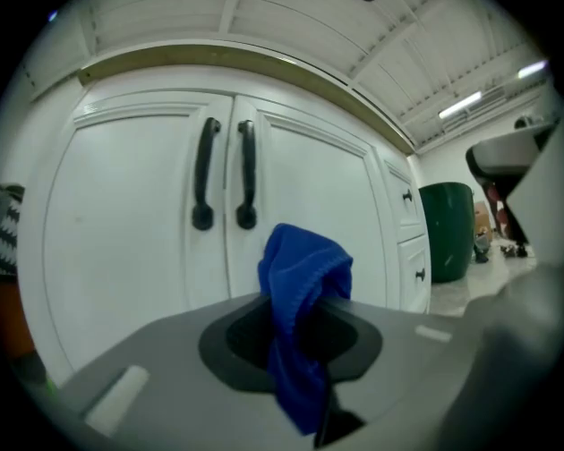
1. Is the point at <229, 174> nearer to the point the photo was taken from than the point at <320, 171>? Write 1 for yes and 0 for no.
1
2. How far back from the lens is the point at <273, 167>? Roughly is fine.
0.14m.
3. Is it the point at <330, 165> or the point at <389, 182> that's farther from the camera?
The point at <389, 182>.
